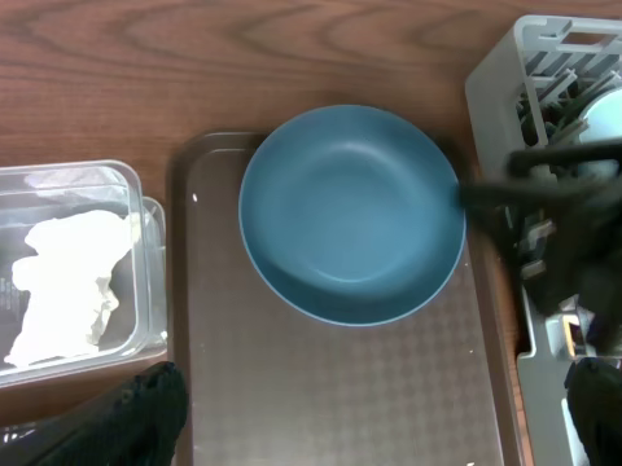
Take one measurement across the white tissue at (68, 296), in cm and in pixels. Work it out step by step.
Physical size ~ 10.8 cm
Edges: (63, 357), (75, 216)
Size in the image = sqrt((75 - 63)**2 + (357 - 216)**2) = 142 px
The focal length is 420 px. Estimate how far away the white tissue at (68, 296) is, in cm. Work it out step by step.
Depth = focal length * physical size / size in the image = 420 * 10.8 / 142 = 31.9 cm
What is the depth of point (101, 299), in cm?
32.5
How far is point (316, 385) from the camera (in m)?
0.37
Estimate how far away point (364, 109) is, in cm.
39.4
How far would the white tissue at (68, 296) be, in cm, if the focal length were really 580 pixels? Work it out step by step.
Depth = focal length * physical size / size in the image = 580 * 10.8 / 142 = 44.1 cm
